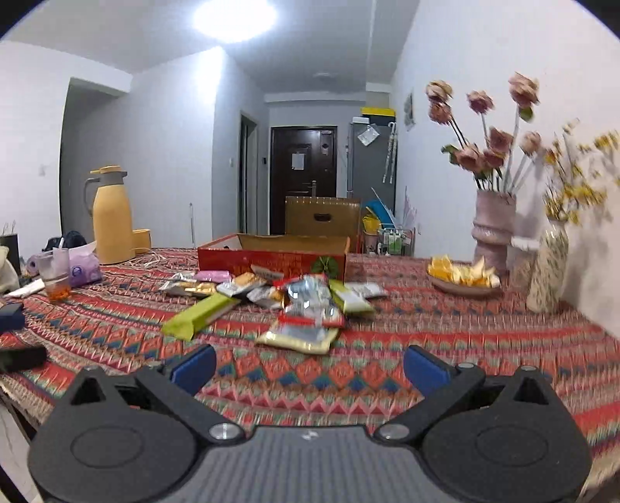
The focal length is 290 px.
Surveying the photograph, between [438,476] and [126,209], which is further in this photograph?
[126,209]

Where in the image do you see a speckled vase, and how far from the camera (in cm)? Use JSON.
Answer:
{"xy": [548, 267], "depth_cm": 41.5}

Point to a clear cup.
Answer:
(56,273)

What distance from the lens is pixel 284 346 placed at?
1.164 ft

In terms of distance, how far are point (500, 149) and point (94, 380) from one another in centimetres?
77.7

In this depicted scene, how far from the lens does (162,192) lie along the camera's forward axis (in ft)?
9.597

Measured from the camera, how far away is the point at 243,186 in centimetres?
391.8

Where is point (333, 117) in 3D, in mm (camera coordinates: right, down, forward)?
(369, -2840, 4469)

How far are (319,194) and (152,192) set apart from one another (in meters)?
2.879

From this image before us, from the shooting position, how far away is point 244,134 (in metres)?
3.749

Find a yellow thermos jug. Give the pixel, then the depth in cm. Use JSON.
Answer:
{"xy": [111, 217], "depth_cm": 70.9}

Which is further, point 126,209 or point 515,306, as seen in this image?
point 126,209

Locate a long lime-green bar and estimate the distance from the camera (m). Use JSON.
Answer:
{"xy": [200, 315], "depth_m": 0.393}

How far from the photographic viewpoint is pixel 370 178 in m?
3.094

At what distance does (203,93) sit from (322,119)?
2.514 meters

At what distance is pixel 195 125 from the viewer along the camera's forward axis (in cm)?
266.7

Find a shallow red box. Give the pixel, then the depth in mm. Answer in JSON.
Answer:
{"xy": [271, 259], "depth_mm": 583}

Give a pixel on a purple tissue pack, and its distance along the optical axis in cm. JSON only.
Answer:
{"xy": [83, 267], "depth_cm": 53.8}

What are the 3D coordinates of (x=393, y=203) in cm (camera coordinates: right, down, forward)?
(93.1, -87.5, 314.0)

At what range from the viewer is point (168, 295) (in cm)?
51.8

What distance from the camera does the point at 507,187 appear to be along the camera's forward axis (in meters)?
0.657

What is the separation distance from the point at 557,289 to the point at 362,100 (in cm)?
480.5

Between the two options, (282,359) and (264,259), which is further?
(264,259)
